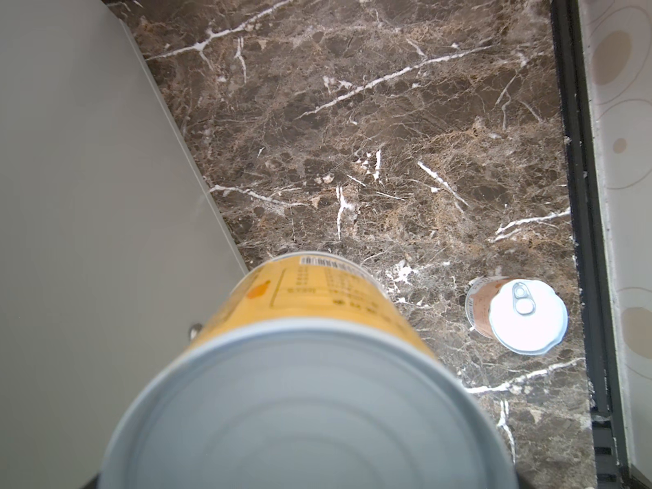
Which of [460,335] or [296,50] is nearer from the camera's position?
[460,335]

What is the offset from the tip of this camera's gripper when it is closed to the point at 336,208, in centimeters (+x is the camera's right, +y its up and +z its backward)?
(2.2, 9.7, -29.5)

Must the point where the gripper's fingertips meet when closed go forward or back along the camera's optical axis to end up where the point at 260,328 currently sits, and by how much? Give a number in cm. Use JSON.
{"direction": "back", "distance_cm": 4.6}

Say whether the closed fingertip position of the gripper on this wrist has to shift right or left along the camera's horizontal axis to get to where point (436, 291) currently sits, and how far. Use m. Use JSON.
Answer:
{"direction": "right", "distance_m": 0.153}

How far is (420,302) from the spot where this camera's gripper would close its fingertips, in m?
0.311

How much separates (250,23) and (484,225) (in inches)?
17.44

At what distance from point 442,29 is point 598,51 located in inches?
8.61

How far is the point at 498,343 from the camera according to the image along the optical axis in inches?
14.41

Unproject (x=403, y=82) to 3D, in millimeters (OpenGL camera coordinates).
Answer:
(108, 213, -392)

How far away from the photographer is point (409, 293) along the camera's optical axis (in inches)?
14.82

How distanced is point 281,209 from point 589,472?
0.486m

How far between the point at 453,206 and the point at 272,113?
0.286 meters

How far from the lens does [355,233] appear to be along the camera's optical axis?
38.5 centimetres

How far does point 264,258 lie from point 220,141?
0.598 feet

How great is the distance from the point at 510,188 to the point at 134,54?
0.573 m

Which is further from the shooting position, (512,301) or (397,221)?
(397,221)

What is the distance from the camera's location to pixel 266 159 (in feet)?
1.317

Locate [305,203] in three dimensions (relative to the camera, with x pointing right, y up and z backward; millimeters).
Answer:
(-30, 56, -393)

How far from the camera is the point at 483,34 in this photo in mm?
387

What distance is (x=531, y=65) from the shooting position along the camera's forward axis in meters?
0.380

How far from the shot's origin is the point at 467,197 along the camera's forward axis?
377mm

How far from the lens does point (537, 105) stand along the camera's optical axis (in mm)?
377

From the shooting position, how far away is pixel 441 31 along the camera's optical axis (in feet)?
1.285

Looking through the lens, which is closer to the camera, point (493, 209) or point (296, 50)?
point (493, 209)

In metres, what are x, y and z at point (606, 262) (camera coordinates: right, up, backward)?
(0.385, -0.023, -0.407)
